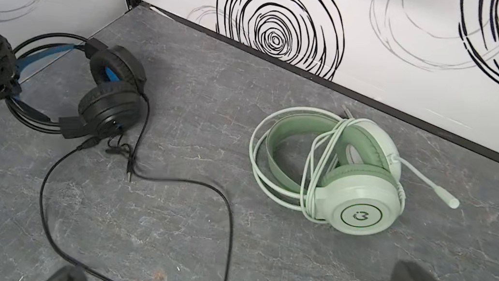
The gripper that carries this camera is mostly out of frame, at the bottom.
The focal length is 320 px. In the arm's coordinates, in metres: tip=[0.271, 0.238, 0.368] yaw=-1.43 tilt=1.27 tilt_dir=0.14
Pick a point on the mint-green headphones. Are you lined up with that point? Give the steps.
Mint-green headphones: at (349, 191)
Going straight down, the gripper lands: below the picture
Error right in the picture ≈ 0.143 m
Error up in the picture ≈ 0.178 m
Picture right, in the arm's axes = (cos(yaw), sin(yaw)) = (cos(-1.43), sin(-1.43)) = (0.140, -0.990)
Picture up, in the arm's axes = (-sin(yaw), cos(yaw)) = (0.990, 0.140)
Move = error right * picture right + error up * picture up = 0.143 * (0.140, -0.990) + 0.178 * (0.990, 0.140) = (0.196, -0.117) m
Target = tip + move = (0.271, 0.238) + (0.196, -0.117) = (0.467, 0.121) m
Distance to move = sqrt(0.196^2 + (-0.117)^2) = 0.228 m
Lined up (within 0.02 m)? 0.228 >= 0.02, so no
